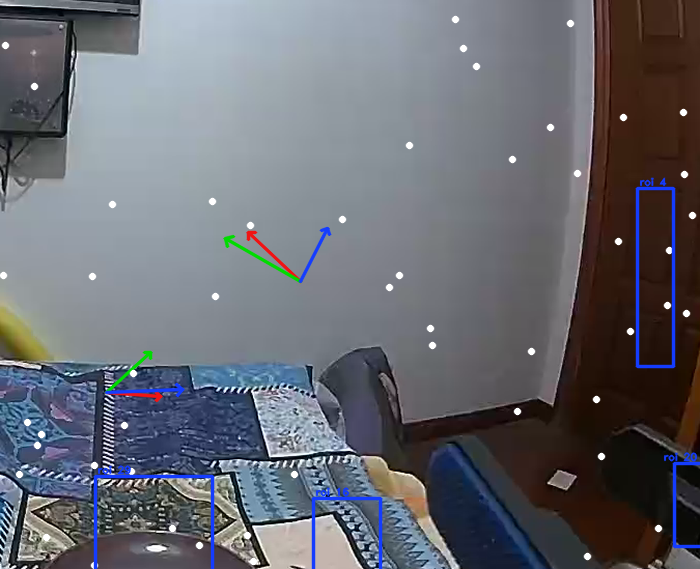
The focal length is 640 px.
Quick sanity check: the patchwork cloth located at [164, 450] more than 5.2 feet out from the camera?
No
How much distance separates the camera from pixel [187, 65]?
5.0 feet
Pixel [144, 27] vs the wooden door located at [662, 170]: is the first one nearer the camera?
Yes
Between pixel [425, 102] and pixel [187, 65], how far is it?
2.5 feet
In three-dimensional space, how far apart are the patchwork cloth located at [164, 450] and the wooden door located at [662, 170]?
6.4 feet
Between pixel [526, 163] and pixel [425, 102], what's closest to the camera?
Pixel [425, 102]
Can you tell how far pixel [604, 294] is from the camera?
7.5 feet
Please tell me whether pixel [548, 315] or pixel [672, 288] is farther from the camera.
Pixel [548, 315]
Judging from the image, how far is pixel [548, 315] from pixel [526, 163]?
2.0 feet
